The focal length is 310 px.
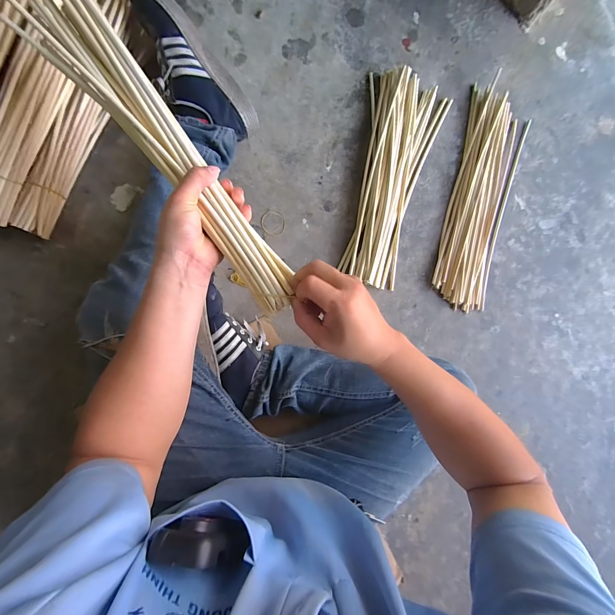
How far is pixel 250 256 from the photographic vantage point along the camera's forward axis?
34.7cm

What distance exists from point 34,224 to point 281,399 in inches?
20.12

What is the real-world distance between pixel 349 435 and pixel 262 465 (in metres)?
0.143

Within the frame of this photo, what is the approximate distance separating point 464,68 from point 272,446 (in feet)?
2.847

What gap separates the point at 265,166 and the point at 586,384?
0.848 m

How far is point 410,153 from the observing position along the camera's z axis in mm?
636

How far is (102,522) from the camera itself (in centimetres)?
22.1

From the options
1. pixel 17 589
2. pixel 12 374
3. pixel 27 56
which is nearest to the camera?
pixel 17 589

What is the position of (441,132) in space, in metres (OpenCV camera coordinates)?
(0.291, -0.379, 0.666)

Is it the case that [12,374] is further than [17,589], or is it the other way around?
[12,374]

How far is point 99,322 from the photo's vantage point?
415mm

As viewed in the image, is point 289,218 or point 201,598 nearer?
point 201,598

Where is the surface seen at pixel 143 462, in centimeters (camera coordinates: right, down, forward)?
(-16.6, 15.8, 31.2)

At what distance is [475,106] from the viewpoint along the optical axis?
26.23 inches

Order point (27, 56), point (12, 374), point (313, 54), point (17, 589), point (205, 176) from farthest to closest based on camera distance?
point (313, 54) > point (12, 374) > point (27, 56) > point (205, 176) > point (17, 589)

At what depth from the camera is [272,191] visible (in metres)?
0.620

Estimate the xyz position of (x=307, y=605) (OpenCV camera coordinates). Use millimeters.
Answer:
(0, 198, 204)

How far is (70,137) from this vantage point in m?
0.526

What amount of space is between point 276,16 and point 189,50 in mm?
238

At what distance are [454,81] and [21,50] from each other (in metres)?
0.787

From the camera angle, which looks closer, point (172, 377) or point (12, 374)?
point (172, 377)

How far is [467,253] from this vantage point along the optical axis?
25.18 inches

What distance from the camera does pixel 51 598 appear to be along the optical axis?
16.4 centimetres
